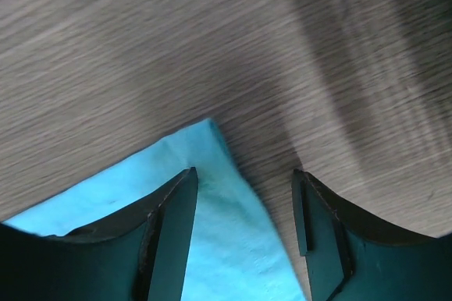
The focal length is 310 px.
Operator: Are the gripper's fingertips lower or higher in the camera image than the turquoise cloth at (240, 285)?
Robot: Higher
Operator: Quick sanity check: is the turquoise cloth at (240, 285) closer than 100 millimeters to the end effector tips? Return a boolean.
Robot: True
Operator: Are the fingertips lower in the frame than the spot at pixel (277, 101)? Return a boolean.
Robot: True
